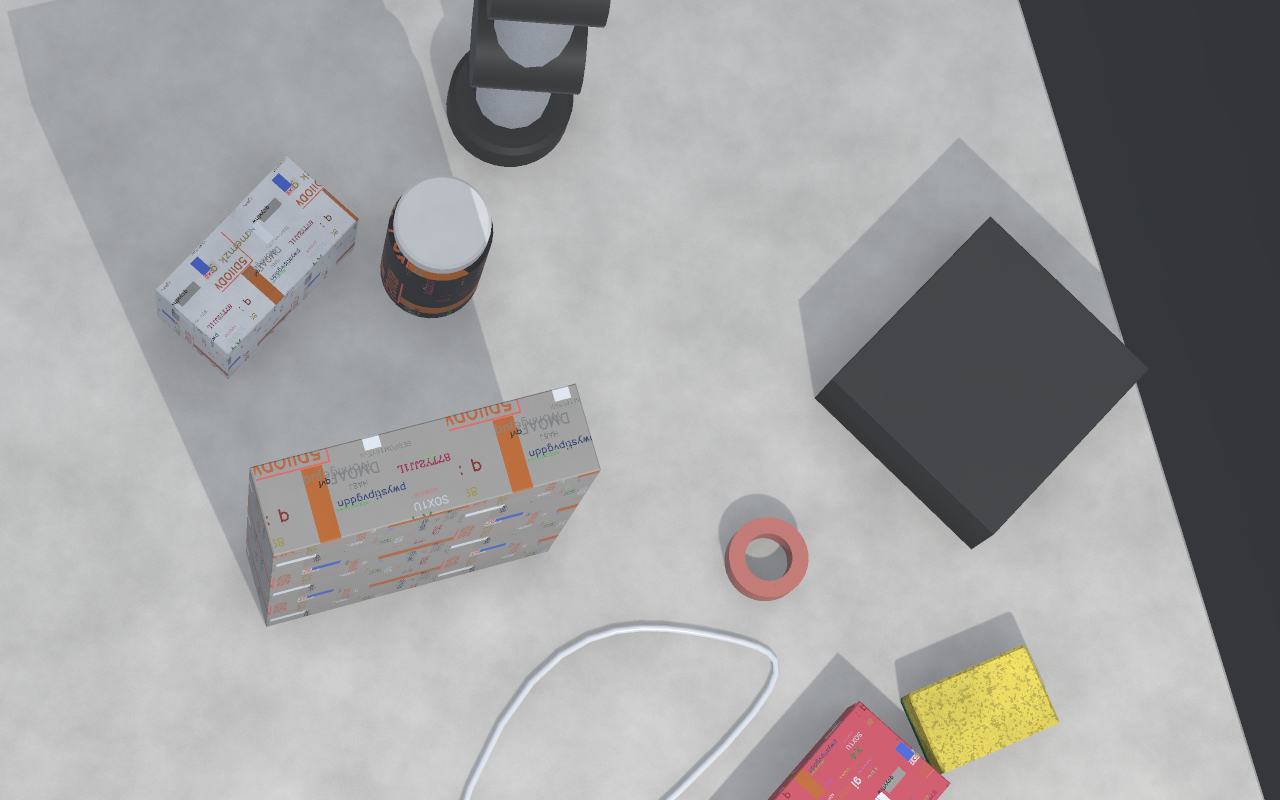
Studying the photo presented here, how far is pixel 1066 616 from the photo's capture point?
2.02 metres

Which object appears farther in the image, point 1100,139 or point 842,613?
point 1100,139

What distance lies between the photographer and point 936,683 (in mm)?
1965

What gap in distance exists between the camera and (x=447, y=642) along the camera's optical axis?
6.415 feet

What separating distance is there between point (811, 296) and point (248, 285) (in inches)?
15.40

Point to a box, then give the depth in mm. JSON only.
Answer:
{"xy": [256, 266], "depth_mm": 1916}

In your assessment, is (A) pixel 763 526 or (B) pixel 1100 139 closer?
(A) pixel 763 526

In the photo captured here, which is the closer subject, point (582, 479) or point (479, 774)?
point (582, 479)

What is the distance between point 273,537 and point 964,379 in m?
0.53

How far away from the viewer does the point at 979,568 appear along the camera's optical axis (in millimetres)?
2015

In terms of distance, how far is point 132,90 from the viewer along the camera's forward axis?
6.579 feet

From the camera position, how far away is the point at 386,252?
1931 millimetres

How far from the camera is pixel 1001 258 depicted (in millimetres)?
1999

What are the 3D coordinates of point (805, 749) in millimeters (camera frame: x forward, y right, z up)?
(1973, 110, -232)

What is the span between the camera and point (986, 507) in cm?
196.0

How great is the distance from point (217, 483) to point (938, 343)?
487mm

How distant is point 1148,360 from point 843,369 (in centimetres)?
50.2

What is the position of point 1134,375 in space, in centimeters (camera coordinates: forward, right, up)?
(199.4, 33.2, 1.6)
